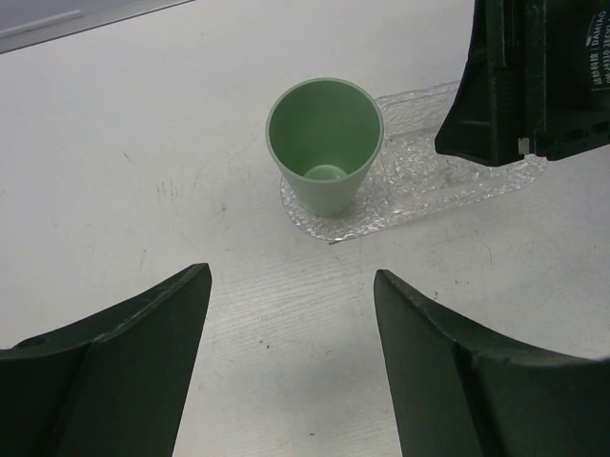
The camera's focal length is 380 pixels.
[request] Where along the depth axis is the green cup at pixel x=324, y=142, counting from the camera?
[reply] 36.3 centimetres from the camera.
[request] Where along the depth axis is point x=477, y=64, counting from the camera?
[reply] 21.3 centimetres from the camera.
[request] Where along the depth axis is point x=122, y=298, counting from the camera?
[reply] 39.0 centimetres from the camera.
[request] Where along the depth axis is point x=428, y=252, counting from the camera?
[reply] 38.1 centimetres from the camera.
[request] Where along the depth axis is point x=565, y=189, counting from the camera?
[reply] 38.7 centimetres from the camera.
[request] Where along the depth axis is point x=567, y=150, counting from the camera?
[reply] 19.8 centimetres from the camera.
